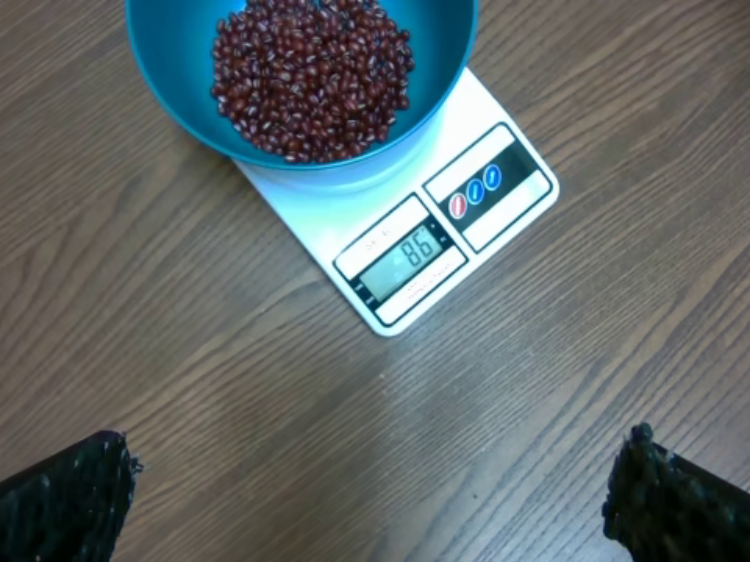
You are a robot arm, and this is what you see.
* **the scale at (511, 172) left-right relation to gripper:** right
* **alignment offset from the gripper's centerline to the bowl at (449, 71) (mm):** 35 to the right / 55 up
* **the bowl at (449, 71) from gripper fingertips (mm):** 219
